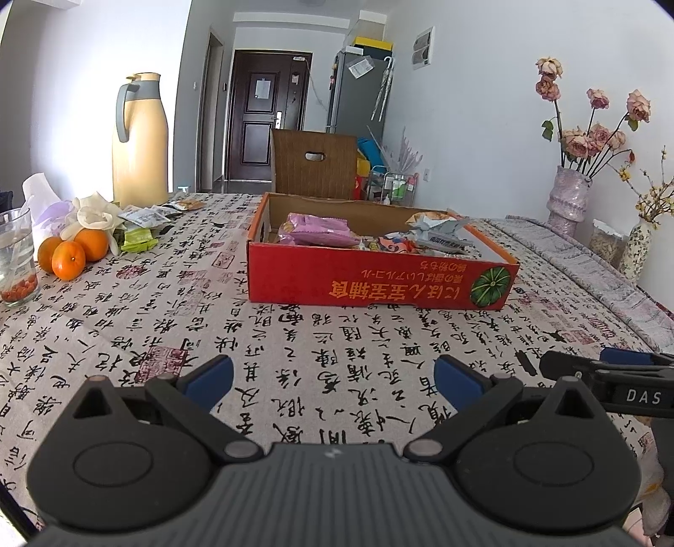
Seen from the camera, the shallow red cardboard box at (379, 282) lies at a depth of 34 cm.
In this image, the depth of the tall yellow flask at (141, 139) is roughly 53 cm.
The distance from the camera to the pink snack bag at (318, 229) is 35 cm.
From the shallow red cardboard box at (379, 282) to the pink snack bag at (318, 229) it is 9 cm.
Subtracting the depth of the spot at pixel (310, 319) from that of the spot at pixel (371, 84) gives 243 cm.
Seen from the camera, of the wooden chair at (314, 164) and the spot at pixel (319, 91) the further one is the spot at pixel (319, 91).
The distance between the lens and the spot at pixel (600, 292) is 47 cm.
